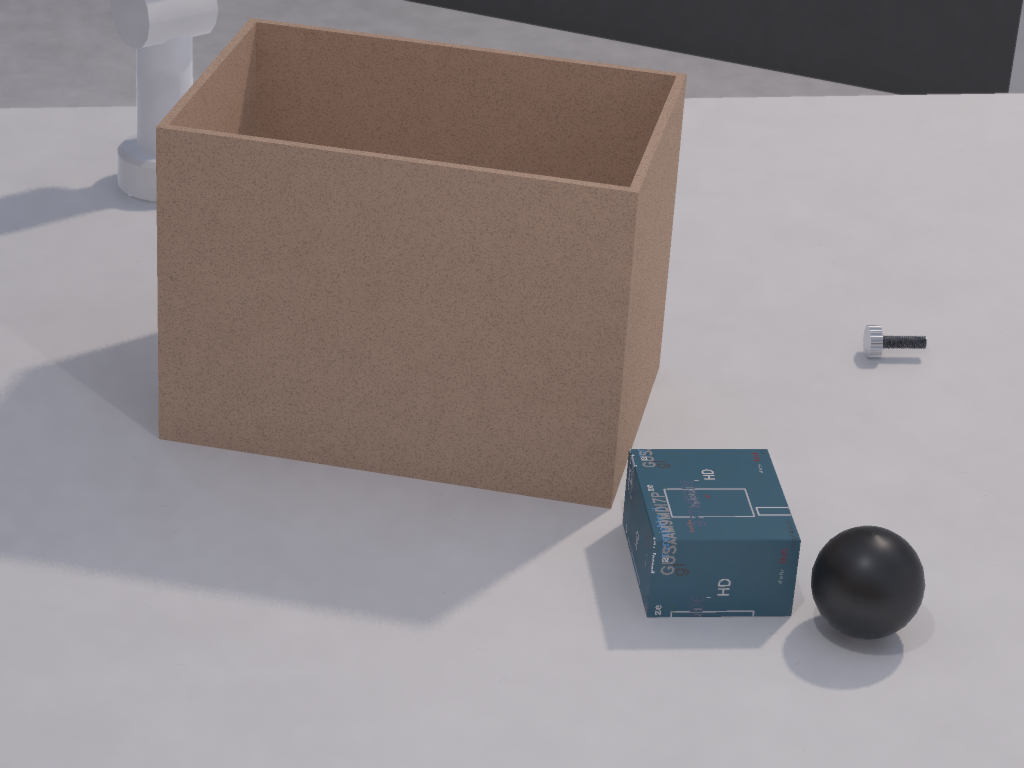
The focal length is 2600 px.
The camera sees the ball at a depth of 1.50m.
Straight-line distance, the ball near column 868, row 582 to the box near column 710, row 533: 0.10m.
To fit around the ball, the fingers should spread 0.07m.
